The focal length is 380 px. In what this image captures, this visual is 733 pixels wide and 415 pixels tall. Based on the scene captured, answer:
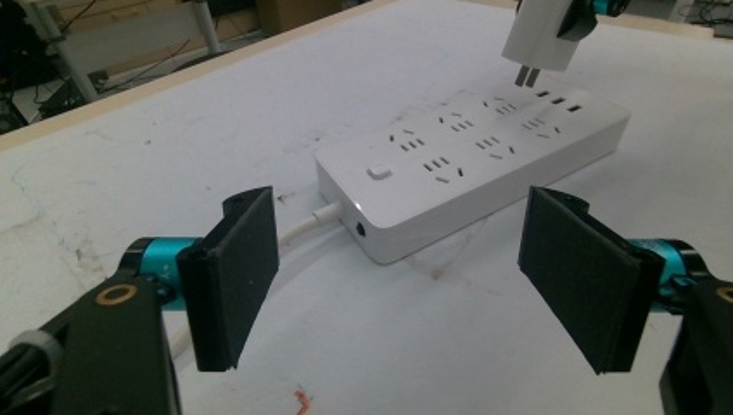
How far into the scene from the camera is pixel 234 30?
246.7 centimetres

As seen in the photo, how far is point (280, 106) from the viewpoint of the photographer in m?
0.361

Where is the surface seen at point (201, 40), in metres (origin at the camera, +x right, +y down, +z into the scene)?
(-0.984, -0.992, 2.218)

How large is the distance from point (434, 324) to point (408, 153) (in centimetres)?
10.9

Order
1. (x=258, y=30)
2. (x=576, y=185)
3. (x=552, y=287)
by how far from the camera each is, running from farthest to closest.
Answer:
(x=258, y=30) → (x=576, y=185) → (x=552, y=287)

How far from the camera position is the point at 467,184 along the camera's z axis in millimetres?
216

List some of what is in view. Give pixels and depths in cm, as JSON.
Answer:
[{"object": "power strip", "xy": [471, 170], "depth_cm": 22.6}]

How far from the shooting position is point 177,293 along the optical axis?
79 mm

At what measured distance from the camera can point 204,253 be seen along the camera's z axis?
0.071 m

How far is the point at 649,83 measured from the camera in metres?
0.360

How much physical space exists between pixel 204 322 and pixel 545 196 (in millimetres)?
86

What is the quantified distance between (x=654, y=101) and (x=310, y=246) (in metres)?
0.335

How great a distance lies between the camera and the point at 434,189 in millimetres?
214

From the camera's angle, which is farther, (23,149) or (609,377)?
(23,149)

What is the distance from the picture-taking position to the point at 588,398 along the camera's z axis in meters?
0.156

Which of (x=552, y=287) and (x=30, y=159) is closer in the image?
(x=552, y=287)

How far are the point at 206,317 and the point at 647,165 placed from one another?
30.9 cm

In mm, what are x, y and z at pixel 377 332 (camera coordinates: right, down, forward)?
(5, 61, 183)
